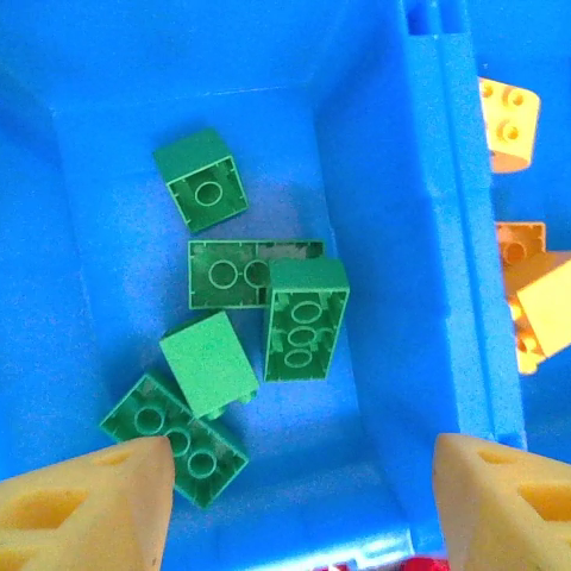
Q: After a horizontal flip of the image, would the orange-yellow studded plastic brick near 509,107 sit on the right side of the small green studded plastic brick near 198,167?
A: No
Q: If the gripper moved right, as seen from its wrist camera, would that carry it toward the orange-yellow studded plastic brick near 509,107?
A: Yes
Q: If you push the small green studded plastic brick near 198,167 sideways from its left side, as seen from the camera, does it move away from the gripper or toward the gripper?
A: Toward the gripper
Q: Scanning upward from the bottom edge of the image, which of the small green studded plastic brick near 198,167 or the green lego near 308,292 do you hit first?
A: The green lego
